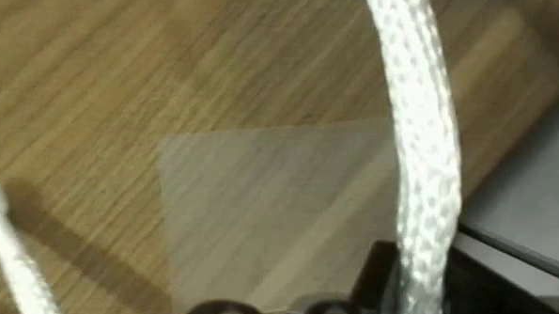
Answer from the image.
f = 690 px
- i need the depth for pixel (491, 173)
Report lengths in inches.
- approx. 15.3 inches
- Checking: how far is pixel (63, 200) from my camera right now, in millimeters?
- approx. 312 millimeters
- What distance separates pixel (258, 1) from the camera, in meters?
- approx. 0.320 meters
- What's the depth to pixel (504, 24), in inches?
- approx. 13.7 inches
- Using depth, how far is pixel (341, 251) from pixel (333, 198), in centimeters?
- approx. 2.8 centimeters
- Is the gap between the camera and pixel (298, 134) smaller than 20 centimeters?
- no
